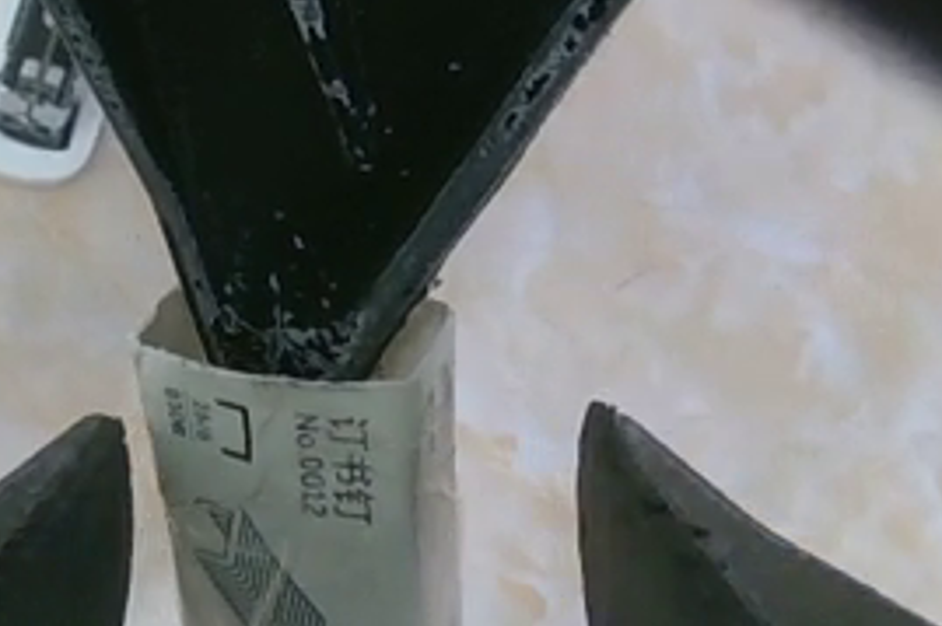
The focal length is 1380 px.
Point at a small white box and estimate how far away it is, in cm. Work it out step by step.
Pixel: (309, 491)
Edges: (181, 583), (458, 576)
Span in the image = sqrt((458 - 181)^2 + (583 - 576)^2) = 277 px
Physical span: about 3.1 cm
Depth = focal length * physical span / span in the image = 1380 * 3.1 / 277 = 15.4 cm
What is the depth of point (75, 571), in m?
0.120
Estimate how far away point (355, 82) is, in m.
0.124
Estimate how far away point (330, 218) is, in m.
0.132
